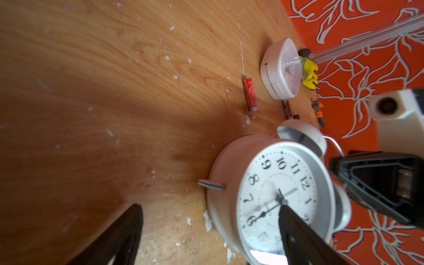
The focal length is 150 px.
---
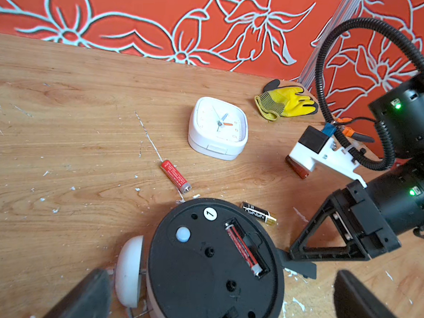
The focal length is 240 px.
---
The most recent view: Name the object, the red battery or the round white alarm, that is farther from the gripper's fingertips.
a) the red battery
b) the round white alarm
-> b
